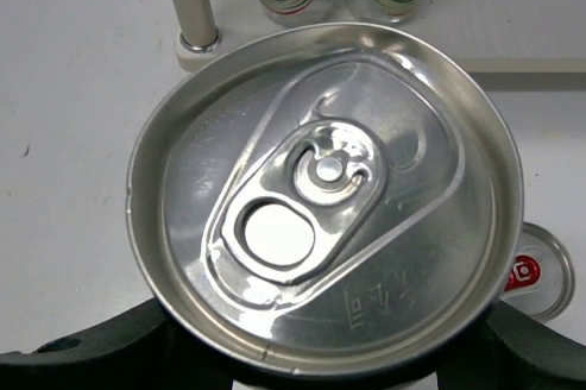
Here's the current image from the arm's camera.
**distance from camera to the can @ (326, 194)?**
10.2cm

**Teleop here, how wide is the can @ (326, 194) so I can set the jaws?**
8.6cm

